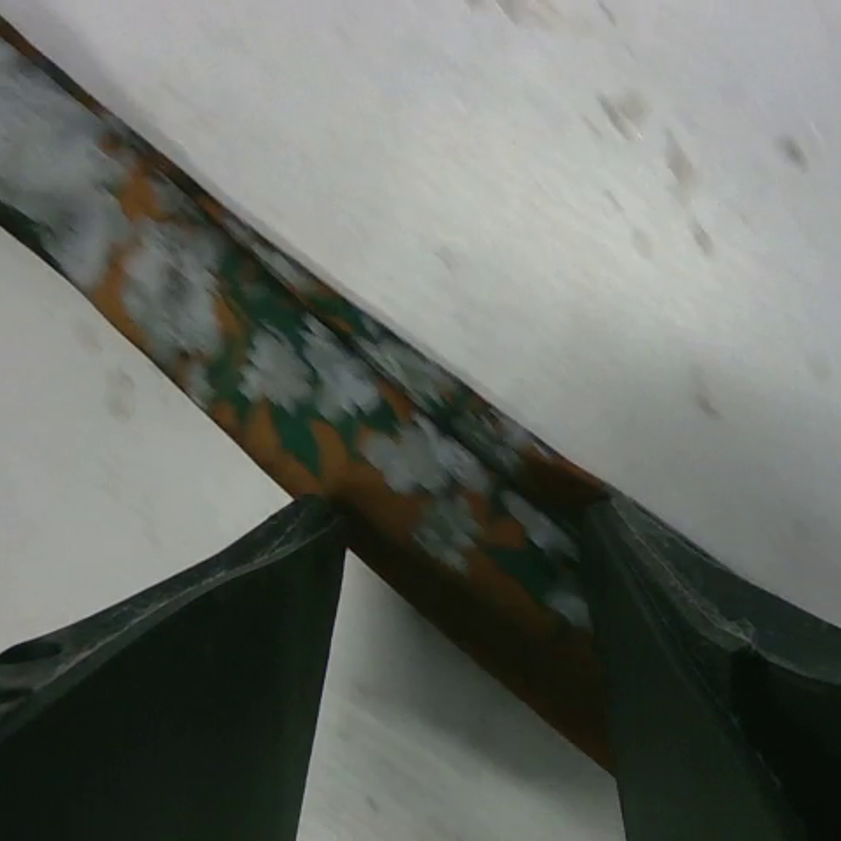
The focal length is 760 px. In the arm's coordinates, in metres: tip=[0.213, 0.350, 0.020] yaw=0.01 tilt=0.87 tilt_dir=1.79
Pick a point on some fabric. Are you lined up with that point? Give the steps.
Fabric: pixel (349, 416)
Spot straight below the gripper: (465, 509)
Gap right in the image ~ -0.025 m
Gap up in the image ~ 0.019 m
Image right, in the arm's axes = (cos(yaw), sin(yaw)) = (cos(0.01), sin(0.01)) = (1.000, 0.010)
Image up, in the arm's axes = (-sin(yaw), cos(yaw)) = (-0.010, 1.000)
Move = gap right * image right + gap up * image up = -0.025 * (1.000, 0.010) + 0.019 * (-0.010, 1.000) = (-0.025, 0.019) m
New position = tip + move = (0.213, 0.350) + (-0.025, 0.019) = (0.188, 0.369) m
Distance to move = sqrt((-0.025)**2 + 0.019**2) = 0.031 m
Lined up (within 0.02 m)? 0.031 >= 0.02, so no
